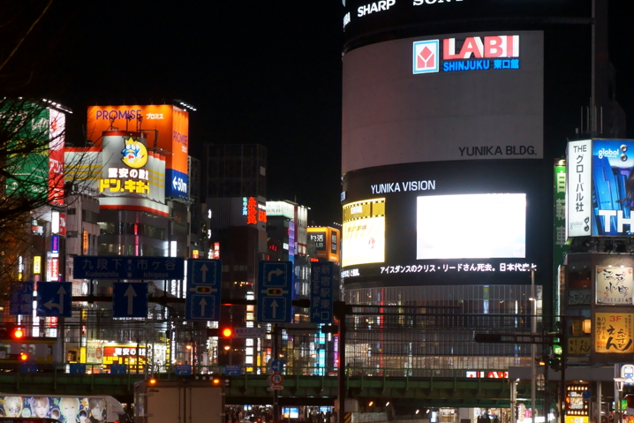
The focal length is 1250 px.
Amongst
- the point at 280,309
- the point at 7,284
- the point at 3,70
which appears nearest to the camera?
the point at 3,70

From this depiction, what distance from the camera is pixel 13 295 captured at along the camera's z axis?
50.3m

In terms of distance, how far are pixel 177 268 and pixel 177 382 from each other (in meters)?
11.1

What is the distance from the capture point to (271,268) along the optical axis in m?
45.8

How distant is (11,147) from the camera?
18658 millimetres

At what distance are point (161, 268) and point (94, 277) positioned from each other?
3.10 metres

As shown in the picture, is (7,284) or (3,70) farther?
(7,284)

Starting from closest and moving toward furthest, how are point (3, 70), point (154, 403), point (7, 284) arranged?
1. point (3, 70)
2. point (154, 403)
3. point (7, 284)

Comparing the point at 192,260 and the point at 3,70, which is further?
the point at 192,260

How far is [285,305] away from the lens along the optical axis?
45741mm

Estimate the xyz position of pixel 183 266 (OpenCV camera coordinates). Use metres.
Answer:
(-5.20, 2.13, 48.74)

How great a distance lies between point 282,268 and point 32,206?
91.7ft

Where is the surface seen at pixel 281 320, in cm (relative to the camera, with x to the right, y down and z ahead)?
(-129, 391, 4509)

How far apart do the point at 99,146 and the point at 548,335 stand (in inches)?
1630

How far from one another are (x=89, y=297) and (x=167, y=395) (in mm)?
11273

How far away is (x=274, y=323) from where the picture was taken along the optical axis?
172 ft

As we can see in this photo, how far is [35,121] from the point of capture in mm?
20941

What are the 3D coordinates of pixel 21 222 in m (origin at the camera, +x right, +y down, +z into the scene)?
(-6.22, 0.24, 26.52)

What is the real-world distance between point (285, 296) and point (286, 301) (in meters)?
0.20

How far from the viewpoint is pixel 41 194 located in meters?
19.3

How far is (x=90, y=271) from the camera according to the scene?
4873 centimetres

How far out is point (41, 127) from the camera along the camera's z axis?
21096mm

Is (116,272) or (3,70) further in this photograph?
(116,272)
